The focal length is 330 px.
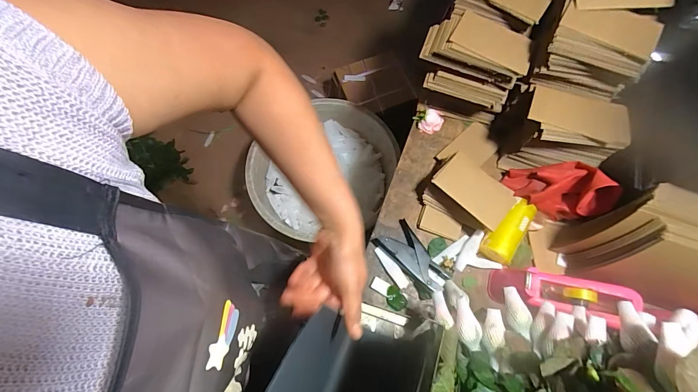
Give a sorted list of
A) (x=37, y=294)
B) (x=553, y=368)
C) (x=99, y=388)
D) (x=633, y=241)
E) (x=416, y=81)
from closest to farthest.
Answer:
(x=37, y=294) < (x=99, y=388) < (x=553, y=368) < (x=633, y=241) < (x=416, y=81)

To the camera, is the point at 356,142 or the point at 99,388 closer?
the point at 99,388

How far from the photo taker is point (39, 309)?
6.54 inches

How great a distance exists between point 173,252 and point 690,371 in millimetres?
455

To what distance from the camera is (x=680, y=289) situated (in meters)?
0.544

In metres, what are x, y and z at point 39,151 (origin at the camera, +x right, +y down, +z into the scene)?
(-0.159, -0.023, 0.169)

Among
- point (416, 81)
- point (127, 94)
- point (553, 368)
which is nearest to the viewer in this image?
point (127, 94)

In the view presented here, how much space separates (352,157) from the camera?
134.0 centimetres

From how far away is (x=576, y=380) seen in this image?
37.8 cm

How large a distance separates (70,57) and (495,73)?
0.602m

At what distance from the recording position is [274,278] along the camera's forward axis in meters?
0.461

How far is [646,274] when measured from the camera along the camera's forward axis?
536 millimetres

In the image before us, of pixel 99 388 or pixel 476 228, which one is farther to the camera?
pixel 476 228

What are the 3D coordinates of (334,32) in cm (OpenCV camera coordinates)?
(-8.2, -96.1, 192.9)

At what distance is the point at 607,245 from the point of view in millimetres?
527

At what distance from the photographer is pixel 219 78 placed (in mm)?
284

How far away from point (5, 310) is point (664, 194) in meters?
0.669

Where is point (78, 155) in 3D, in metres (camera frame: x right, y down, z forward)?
(-0.151, -0.022, 0.184)

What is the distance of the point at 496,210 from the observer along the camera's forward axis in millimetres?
600

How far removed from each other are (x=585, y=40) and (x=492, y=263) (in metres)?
0.390

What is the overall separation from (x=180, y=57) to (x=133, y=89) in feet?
0.148

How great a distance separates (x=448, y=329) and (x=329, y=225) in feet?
0.747

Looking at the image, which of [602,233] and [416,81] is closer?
[602,233]
